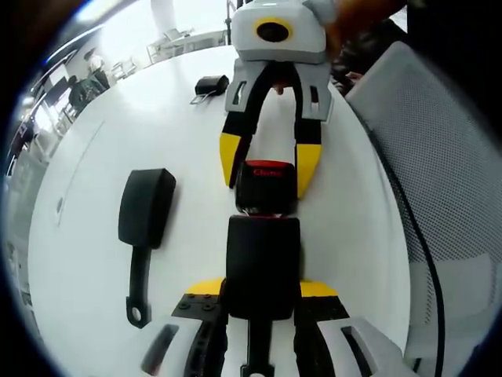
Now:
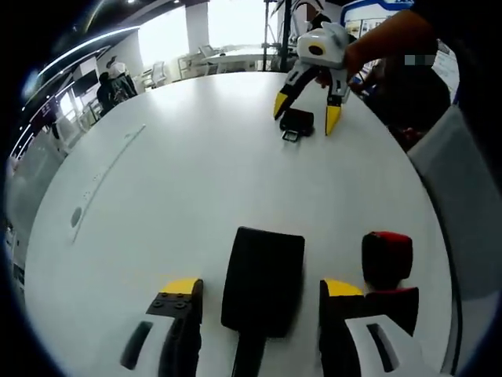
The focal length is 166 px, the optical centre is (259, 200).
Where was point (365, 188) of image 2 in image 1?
[268, 121]
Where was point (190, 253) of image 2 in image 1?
[120, 193]
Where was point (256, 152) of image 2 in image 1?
[175, 114]
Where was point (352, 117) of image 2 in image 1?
hidden
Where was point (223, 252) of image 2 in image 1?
hidden
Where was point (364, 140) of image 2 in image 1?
hidden
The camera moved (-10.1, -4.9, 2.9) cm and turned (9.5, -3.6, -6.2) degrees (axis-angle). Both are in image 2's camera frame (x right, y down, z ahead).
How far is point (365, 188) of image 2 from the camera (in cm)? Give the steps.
Match in image 1: (268, 121)
Lens distortion: too large to triangulate
Depth ≈ 17.9 cm
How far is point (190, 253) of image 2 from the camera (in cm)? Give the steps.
Match in image 1: (120, 193)
Lens distortion: too large to triangulate
Depth ≈ 13.9 cm
